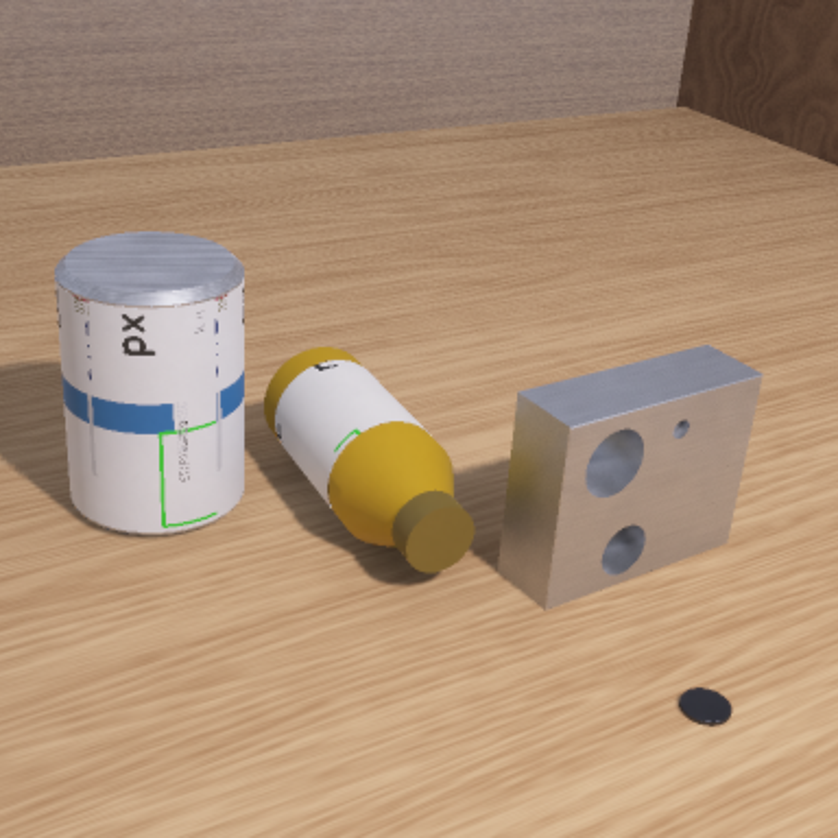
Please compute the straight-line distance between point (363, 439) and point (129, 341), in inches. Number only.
3.9
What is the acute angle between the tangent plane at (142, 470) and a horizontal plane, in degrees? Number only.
90
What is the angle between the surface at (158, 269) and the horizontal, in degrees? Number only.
0
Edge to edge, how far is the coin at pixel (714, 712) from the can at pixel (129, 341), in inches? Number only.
8.1
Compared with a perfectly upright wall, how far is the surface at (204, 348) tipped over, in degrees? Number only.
0
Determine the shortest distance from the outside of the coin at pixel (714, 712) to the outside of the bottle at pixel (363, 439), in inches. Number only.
4.0
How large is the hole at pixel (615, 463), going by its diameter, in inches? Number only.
1.2
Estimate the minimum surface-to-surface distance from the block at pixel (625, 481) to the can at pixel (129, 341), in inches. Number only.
4.6
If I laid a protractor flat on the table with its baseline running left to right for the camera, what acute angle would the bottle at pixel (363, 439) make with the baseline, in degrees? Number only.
64
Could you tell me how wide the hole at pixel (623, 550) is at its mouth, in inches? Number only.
0.9
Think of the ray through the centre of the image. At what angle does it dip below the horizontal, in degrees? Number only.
28
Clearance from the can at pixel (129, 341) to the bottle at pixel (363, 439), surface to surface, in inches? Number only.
0.7
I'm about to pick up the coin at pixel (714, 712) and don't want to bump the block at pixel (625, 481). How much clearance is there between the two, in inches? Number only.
2.6
